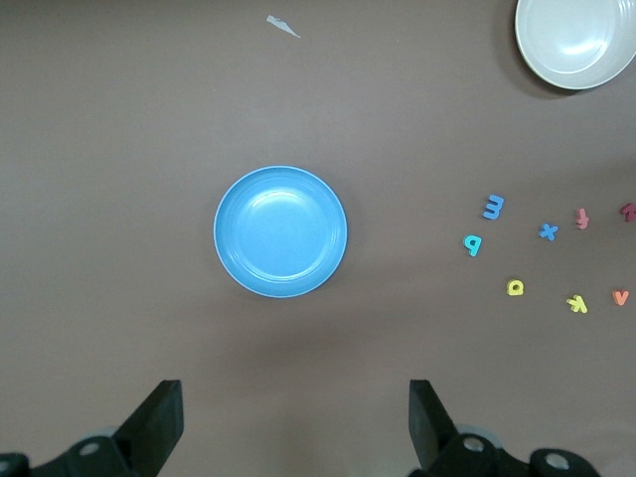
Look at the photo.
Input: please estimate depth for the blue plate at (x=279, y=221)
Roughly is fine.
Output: ~59 cm
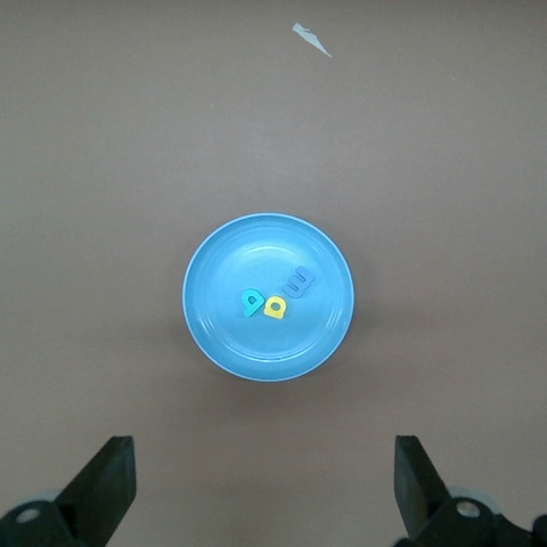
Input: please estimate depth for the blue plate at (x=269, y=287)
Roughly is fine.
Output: ~53 cm
